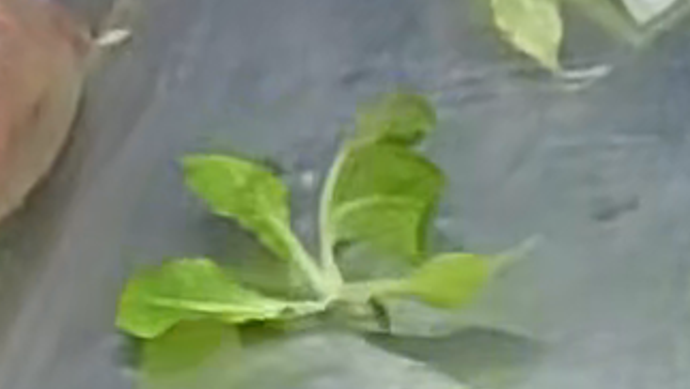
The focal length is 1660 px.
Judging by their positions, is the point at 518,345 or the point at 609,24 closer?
the point at 518,345

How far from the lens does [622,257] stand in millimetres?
569

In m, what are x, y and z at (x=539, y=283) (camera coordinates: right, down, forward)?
(0.067, 0.030, 0.567)

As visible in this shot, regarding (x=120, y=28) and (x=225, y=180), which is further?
(x=120, y=28)

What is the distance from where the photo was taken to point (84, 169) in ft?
1.982

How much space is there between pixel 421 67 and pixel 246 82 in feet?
0.217

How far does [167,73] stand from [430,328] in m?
0.154

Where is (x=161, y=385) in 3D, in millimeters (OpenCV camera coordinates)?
(-60, 63, 551)

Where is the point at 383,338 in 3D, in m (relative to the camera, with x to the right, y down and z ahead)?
(0.013, 0.048, 0.557)

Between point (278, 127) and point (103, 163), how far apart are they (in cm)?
6.4

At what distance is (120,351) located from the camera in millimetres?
560

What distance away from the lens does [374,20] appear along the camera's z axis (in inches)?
25.61

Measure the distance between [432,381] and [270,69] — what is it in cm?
15.3

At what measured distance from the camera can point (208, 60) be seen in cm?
64.0

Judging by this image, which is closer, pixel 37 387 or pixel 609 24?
pixel 37 387

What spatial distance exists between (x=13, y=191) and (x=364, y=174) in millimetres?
119

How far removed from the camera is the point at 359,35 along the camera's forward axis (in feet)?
2.120

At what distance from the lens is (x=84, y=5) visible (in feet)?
2.139

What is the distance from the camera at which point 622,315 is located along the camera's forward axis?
1.820 feet

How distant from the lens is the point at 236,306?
1.781 feet

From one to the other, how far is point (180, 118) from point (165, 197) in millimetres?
38
